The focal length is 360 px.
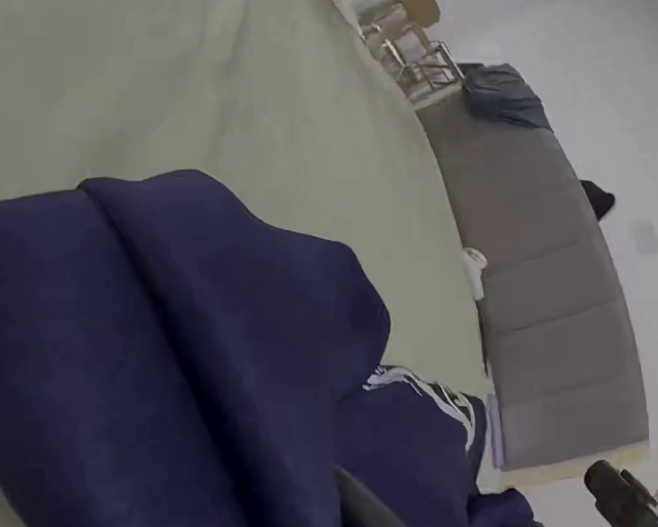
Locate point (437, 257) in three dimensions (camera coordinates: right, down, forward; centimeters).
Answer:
(19.6, -1.2, 64.3)

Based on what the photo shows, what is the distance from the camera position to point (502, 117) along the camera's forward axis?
982 mm

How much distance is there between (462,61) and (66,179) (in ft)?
11.830

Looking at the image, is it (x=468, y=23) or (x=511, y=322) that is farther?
(x=468, y=23)

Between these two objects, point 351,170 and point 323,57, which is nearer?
point 351,170

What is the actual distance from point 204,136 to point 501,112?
3.424 feet

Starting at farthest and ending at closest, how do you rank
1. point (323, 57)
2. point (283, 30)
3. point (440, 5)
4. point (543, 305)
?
1. point (440, 5)
2. point (543, 305)
3. point (323, 57)
4. point (283, 30)

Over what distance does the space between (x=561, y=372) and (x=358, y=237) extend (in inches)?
27.23

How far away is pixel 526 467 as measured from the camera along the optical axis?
0.686 m

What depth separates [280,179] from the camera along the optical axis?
0.883 feet

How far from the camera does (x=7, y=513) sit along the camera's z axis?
64mm

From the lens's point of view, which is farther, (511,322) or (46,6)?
(511,322)

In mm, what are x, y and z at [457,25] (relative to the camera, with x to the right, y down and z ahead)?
(1424, -2378, 3099)

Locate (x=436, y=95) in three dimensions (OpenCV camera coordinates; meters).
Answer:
(0.401, -0.584, 1.182)

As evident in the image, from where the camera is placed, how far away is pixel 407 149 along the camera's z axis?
0.743 metres

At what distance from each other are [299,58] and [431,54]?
104.94 inches

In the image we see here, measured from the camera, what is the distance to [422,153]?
90.0cm

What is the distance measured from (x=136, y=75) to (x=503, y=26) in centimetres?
377.6

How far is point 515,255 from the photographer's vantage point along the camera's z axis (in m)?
0.878

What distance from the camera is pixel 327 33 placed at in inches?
23.62

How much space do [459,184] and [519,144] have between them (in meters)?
0.224

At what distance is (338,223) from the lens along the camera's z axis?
1.086 ft

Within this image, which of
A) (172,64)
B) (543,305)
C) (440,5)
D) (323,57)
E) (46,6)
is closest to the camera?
(46,6)
